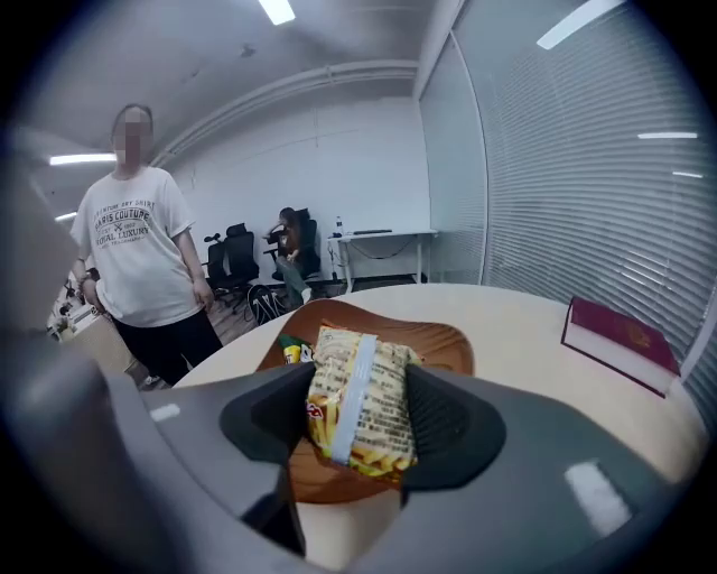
<question>Is it more than 3.6 m from the camera to pixel (309, 260)? True or false?</question>
<answer>False.</answer>
<question>What is the Euclidean distance between pixel (344, 220) and pixel (301, 231)?</question>
<answer>0.57 m.</answer>
<question>Between pixel (296, 318) and pixel (254, 190), which is at greater depth?</question>
<answer>Pixel (254, 190).</answer>
<question>For this image, determine the depth of pixel (364, 249).</question>
<answer>2.13 m.</answer>
<question>How far is pixel (301, 231) from me, looking through this camera?</question>
<answer>2.06 m.</answer>
